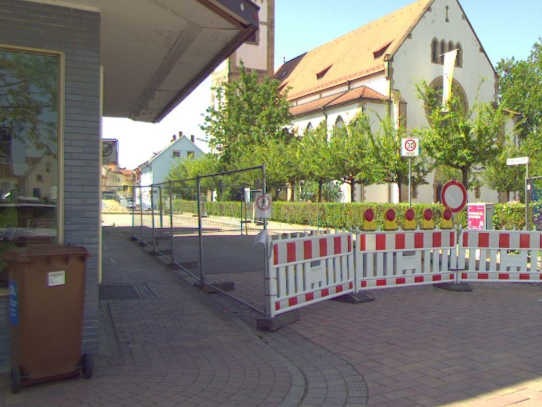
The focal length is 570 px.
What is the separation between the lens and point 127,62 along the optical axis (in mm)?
7885

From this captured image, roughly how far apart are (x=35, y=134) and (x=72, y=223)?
25.9 ft

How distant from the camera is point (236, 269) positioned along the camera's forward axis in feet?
42.4

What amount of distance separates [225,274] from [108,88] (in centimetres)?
435

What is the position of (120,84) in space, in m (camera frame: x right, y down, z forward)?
(-2.39, -1.84, 9.52)

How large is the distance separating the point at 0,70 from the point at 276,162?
26613 millimetres

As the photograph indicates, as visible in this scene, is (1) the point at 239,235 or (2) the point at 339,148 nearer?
(2) the point at 339,148

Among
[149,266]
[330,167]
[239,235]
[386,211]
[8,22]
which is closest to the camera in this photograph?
[8,22]

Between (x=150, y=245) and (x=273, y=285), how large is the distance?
34.5 ft

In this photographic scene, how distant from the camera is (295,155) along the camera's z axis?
28587mm

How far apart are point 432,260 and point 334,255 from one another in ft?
22.0

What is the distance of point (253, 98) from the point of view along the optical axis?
45.4 meters

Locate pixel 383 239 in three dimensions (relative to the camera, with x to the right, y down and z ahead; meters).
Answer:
(1.86, 0.58, 9.26)

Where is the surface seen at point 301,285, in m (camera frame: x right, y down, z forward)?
(0.44, 1.10, 7.96)

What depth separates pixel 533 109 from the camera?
59.6 metres

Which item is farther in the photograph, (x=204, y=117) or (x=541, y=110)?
(x=541, y=110)

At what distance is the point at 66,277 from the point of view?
4.80m

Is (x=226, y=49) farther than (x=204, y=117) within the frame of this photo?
No

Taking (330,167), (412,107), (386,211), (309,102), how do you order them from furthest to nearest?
1. (309,102)
2. (412,107)
3. (330,167)
4. (386,211)

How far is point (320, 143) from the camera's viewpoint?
2482cm

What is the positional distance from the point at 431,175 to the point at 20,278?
4421 cm

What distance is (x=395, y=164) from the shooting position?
2017cm

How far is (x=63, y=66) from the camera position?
550 cm
